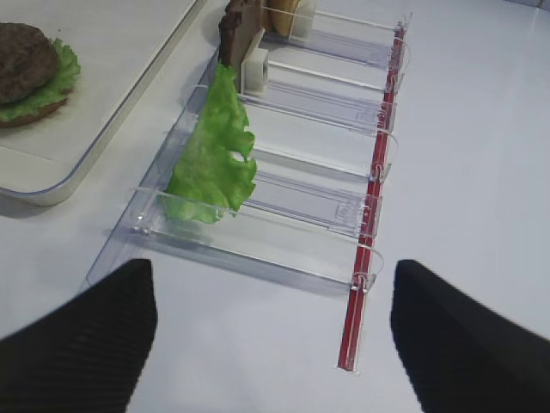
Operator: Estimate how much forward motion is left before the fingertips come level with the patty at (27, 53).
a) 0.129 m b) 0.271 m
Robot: b) 0.271 m
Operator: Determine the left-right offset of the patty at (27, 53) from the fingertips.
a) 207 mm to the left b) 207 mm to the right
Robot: a) 207 mm to the left
